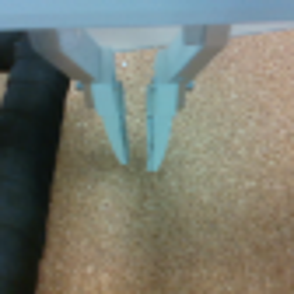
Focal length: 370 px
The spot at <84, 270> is 0 centimetres above the table.
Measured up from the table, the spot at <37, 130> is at 16 centimetres.
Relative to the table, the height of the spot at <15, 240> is 15 centimetres.
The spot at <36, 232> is 15 centimetres above the table.
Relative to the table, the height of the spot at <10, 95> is 16 centimetres.
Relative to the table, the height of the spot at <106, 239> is 0 centimetres.
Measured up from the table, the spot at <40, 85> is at 16 centimetres.
